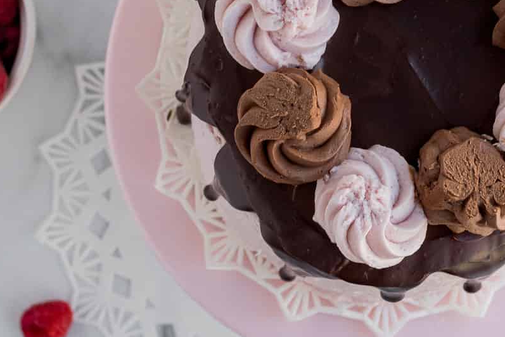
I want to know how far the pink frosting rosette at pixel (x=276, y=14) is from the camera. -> 609 mm, roughly.
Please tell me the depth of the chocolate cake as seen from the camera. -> Somewhere near 626 mm.
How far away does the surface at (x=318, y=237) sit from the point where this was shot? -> 622 mm, roughly.
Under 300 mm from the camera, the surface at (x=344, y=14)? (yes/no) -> no
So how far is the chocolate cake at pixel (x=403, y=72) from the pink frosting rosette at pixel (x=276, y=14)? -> Around 56 mm.
